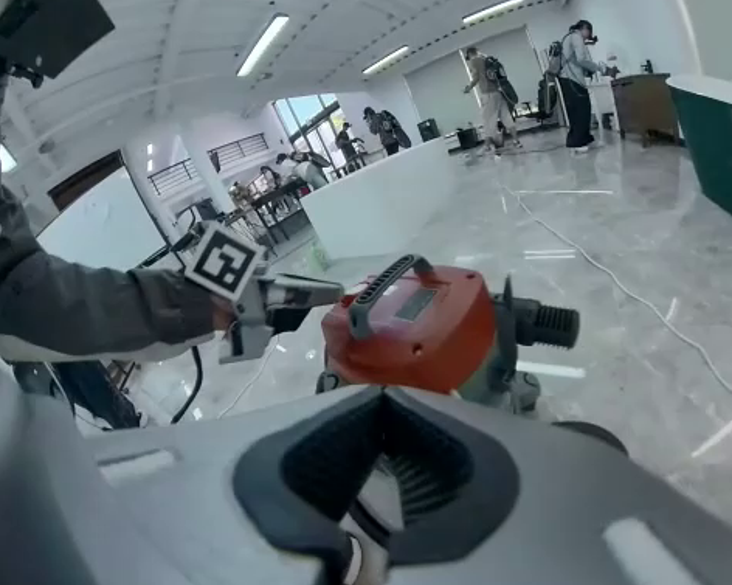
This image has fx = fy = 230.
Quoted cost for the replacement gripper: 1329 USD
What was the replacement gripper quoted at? The replacement gripper was quoted at 1329 USD.
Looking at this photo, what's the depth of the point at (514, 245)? 99 centimeters
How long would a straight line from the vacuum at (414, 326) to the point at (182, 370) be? 204 centimeters
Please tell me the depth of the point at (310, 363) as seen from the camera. 101 centimeters
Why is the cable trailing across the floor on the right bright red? It isn't red, the cable on the floor at right is white.
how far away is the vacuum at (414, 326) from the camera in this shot 24 centimeters
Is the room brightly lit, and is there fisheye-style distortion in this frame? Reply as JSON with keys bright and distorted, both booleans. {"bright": true, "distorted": true}
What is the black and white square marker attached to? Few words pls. The hand-held gripper on the left
